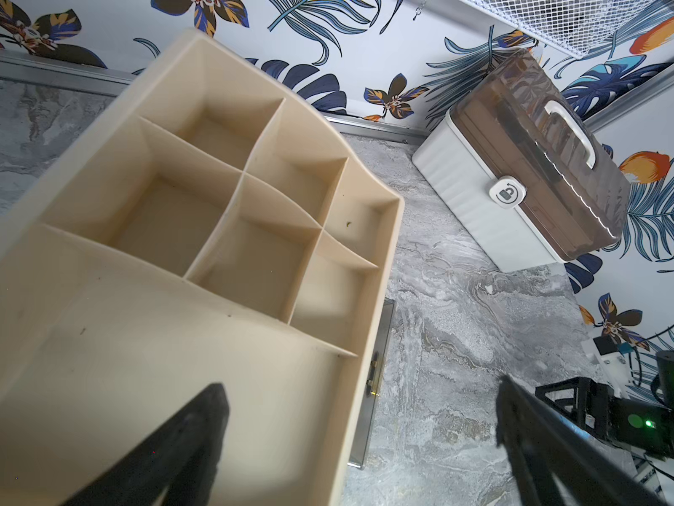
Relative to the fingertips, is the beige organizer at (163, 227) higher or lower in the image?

Higher

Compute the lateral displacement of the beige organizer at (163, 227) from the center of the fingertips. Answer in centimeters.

Left: 11.3cm

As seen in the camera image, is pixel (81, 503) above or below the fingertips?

Below

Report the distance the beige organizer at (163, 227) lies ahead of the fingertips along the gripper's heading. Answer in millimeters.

83mm

